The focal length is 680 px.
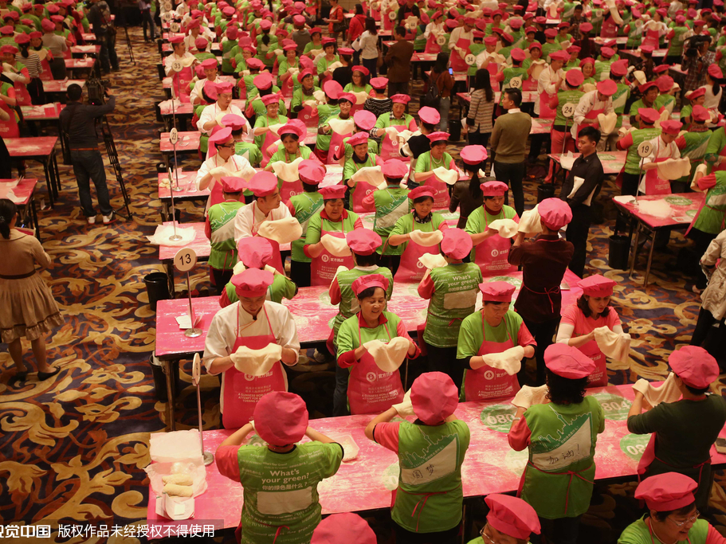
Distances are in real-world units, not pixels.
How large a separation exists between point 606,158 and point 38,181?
8185 millimetres

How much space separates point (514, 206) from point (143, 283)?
470 centimetres

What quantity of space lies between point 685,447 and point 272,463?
2.20 metres

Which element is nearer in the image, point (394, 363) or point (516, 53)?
point (394, 363)

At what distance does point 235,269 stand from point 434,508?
2192 mm

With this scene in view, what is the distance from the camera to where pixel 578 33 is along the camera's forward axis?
15.7m

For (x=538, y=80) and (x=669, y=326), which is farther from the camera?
(x=538, y=80)

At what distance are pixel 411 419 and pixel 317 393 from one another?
1865 millimetres

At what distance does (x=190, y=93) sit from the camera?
10.8 meters

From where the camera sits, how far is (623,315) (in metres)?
7.17

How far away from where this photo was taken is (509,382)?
4566 mm

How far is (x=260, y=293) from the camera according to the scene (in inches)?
158

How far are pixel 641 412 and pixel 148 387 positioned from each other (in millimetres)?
4037

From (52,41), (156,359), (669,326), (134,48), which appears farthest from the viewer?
(134,48)

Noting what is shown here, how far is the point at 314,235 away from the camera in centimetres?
560

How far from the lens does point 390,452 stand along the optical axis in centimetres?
403

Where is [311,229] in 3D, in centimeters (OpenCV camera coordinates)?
(-42, -35, 561)

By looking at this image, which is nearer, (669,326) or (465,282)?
(465,282)

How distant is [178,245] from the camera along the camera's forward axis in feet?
20.3

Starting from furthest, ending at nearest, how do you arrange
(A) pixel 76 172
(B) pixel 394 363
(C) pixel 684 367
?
(A) pixel 76 172 → (B) pixel 394 363 → (C) pixel 684 367

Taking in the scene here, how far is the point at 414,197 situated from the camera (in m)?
5.74

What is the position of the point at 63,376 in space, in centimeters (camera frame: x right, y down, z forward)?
(-266, 93, 612)

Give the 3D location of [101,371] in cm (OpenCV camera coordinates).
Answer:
(-235, 90, 619)
